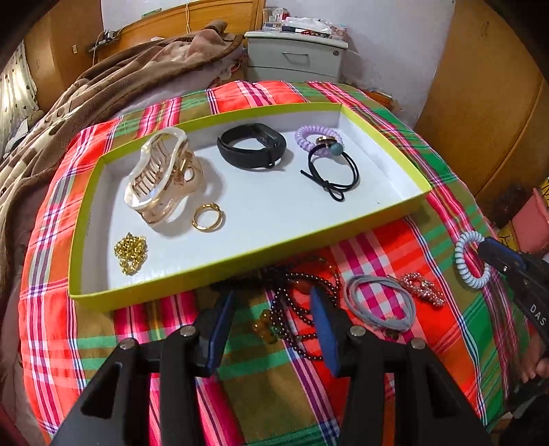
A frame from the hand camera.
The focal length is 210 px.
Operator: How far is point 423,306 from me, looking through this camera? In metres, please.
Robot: 0.124
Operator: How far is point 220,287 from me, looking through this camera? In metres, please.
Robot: 0.126
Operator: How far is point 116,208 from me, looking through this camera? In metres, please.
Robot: 0.155
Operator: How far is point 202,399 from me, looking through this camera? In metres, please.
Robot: 0.091
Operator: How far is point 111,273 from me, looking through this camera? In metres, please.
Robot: 0.123
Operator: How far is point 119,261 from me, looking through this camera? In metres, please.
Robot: 0.129
